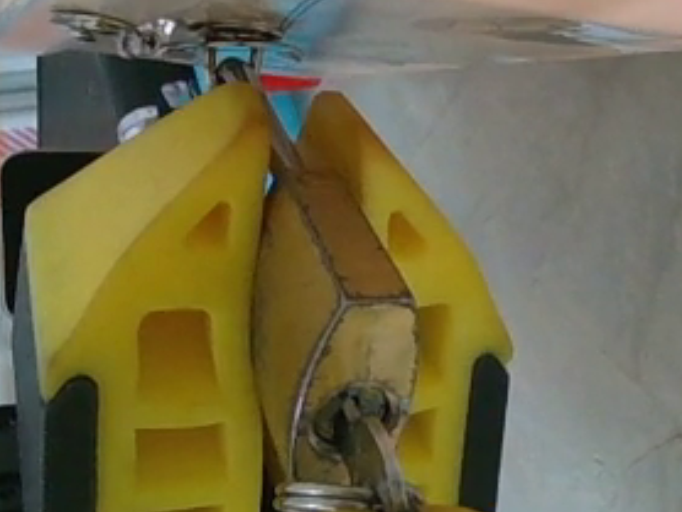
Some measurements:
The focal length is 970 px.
<question>Do you think the spot at (192, 42) or the small silver key at pixel (386, 469) is closer to the camera?</question>
<answer>The small silver key at pixel (386, 469)</answer>
<question>which one is more distant the spot at (415, 420) or the brass padlock at pixel (334, 304)</question>
<answer>The spot at (415, 420)</answer>
<question>Which of these two is further from the camera: the spot at (413, 111), the spot at (288, 434)?</question>
<answer>The spot at (413, 111)</answer>
<question>Does the spot at (459, 84) lie farther from the camera than the spot at (229, 143)?</question>
<answer>Yep</answer>
<question>how far between the small silver key at pixel (386, 469) and the brass padlock at pixel (334, 304)</question>
<answer>1.6 cm</answer>
<question>How far is the spot at (155, 385) from where the picture was taken?</question>
<answer>11.0 cm</answer>
